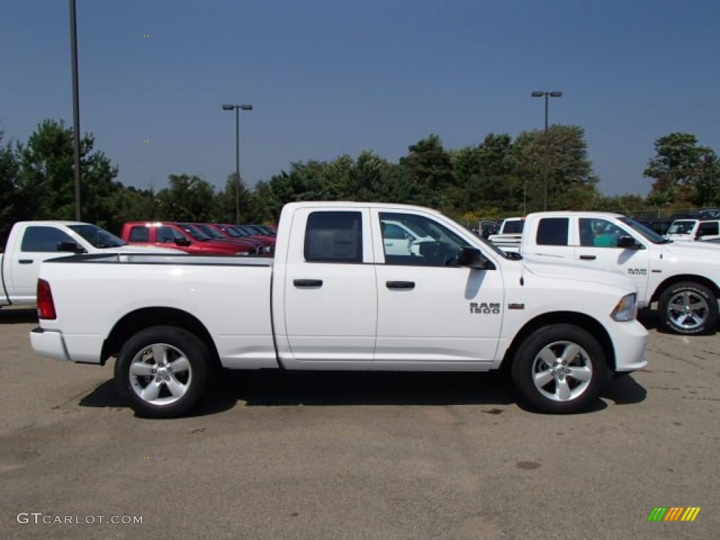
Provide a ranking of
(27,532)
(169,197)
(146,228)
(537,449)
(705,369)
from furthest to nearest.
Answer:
(169,197)
(146,228)
(705,369)
(537,449)
(27,532)

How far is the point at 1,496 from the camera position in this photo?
150 inches

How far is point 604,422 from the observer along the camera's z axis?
16.8 ft

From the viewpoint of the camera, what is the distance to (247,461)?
4336 mm

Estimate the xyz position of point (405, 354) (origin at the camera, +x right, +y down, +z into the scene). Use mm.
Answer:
(398, 738, 5219)

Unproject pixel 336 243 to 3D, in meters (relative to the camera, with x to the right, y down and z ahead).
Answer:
(-0.21, -0.23, 5.28)

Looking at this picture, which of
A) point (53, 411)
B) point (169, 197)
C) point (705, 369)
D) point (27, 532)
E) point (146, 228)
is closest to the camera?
point (27, 532)

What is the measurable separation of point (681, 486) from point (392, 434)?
208 cm

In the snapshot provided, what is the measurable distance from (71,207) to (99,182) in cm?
336

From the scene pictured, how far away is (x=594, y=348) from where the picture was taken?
17.0ft

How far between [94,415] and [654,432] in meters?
4.87

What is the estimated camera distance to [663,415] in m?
5.32

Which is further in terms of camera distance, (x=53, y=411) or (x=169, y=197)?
(x=169, y=197)

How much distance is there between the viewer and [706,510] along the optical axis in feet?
11.8

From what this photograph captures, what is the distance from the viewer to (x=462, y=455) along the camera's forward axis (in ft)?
14.5

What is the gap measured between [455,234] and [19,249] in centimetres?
844

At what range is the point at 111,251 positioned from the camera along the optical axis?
1071 cm

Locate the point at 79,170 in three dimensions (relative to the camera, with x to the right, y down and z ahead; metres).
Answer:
(-7.18, -2.54, 15.19)

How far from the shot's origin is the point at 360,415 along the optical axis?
17.5ft

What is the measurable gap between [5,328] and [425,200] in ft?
164

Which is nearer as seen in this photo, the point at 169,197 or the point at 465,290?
the point at 465,290

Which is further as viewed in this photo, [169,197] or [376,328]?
[169,197]

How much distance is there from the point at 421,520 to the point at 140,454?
7.40ft
